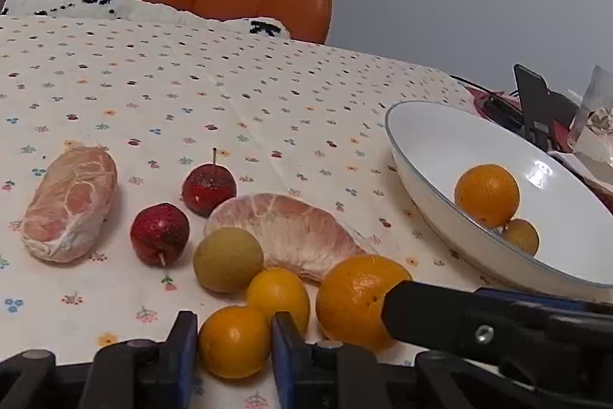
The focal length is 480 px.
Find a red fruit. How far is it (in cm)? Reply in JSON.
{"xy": [161, 231], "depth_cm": 18.9}
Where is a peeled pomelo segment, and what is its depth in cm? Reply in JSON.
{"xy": [300, 236], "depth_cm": 21.1}
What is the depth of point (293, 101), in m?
0.382
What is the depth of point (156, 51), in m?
0.404
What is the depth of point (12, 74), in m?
0.311
